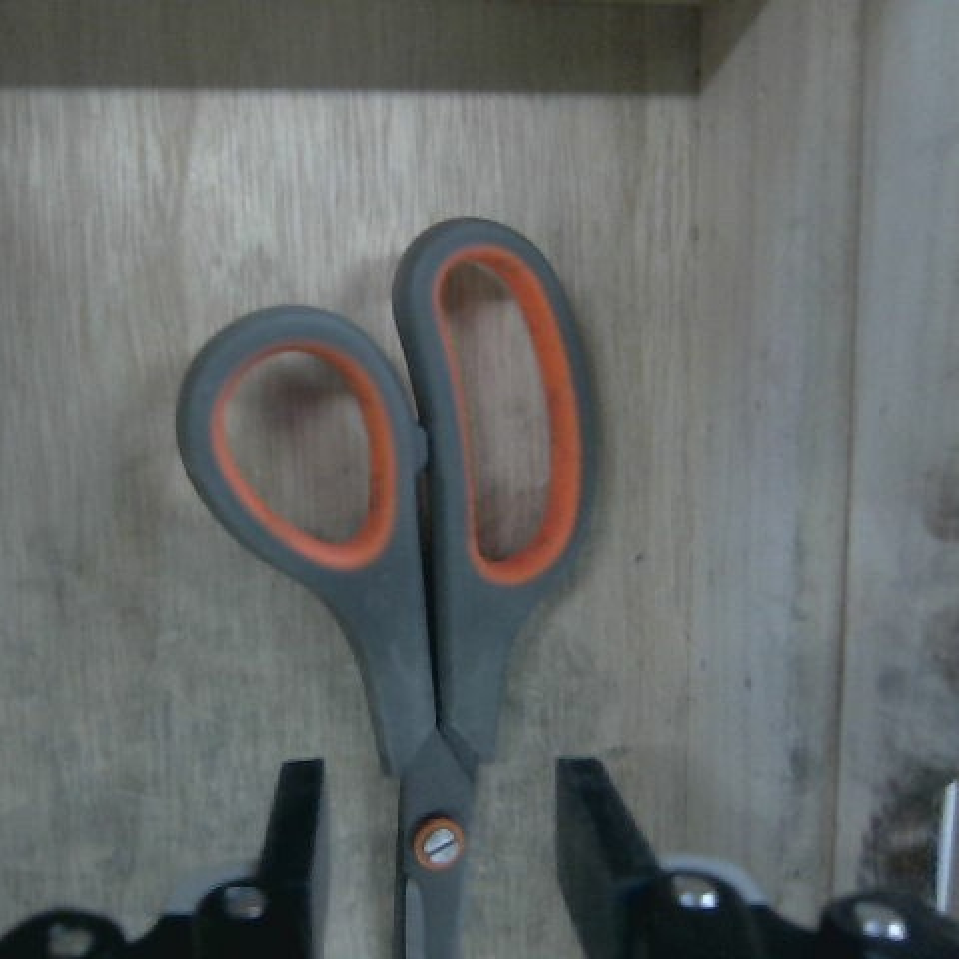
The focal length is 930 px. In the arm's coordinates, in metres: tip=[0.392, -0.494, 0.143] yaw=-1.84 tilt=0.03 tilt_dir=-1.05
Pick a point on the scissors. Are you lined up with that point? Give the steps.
Scissors: at (432, 610)
Spot straight below the gripper: (430, 762)
Offset right in the image ≈ 0.001 m
Offset up in the image ≈ 0.030 m
Image right, in the arm's axes = (cos(yaw), sin(yaw)) = (cos(-1.84), sin(-1.84)) = (-0.266, -0.964)
Image up, in the arm's axes = (-sin(yaw), cos(yaw)) = (0.964, -0.266)
Move = offset right * image right + offset up * image up = 0.001 * (-0.266, -0.964) + 0.030 * (0.964, -0.266) = (0.029, -0.009) m
Target = tip + move = (0.392, -0.494) + (0.029, -0.009) = (0.421, -0.503) m
Length of the move = sqrt(0.029^2 + (-0.009)^2) = 0.030 m
Lined up (within 0.02 m)? 0.030 >= 0.02, so no
